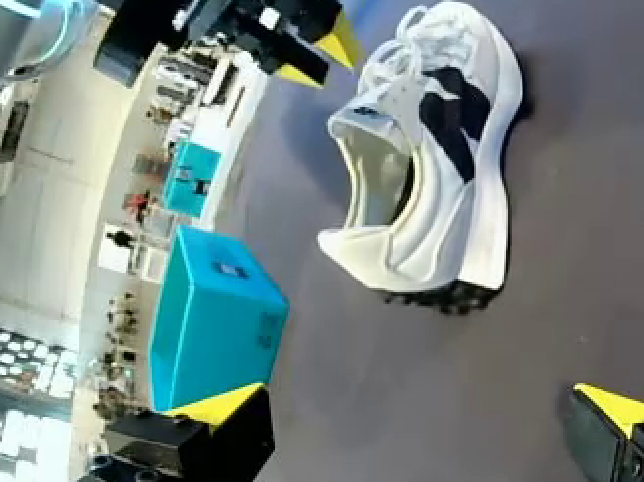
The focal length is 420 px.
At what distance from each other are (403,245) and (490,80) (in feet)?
0.51

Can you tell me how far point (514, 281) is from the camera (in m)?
0.26

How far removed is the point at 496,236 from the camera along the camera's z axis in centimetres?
27.3

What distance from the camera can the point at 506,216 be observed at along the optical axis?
0.905 ft

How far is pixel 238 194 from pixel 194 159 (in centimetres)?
72.5

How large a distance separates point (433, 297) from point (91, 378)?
30.205 feet

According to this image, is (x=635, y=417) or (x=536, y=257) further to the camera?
(x=536, y=257)

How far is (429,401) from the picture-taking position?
305 mm

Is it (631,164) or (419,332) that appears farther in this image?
(419,332)

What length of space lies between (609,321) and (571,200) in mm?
86

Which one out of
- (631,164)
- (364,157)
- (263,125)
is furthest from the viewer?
(263,125)

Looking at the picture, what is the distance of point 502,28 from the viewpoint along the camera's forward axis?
1.105 ft

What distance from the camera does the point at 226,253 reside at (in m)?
0.72

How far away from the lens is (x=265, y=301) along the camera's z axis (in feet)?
1.83

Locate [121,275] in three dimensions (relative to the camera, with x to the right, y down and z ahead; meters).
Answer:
(-3.966, 0.661, 7.497)

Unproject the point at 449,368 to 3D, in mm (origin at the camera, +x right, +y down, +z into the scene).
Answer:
(94, 98, 297)

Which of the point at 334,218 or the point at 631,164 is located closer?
the point at 631,164

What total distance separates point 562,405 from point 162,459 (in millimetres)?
229

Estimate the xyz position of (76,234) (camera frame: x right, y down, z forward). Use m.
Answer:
(-4.754, -0.107, 6.981)

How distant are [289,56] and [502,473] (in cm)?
31.6

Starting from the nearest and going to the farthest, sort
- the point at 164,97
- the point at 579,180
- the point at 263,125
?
the point at 579,180 → the point at 263,125 → the point at 164,97

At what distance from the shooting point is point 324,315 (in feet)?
1.58

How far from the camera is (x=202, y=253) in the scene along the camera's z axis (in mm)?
674
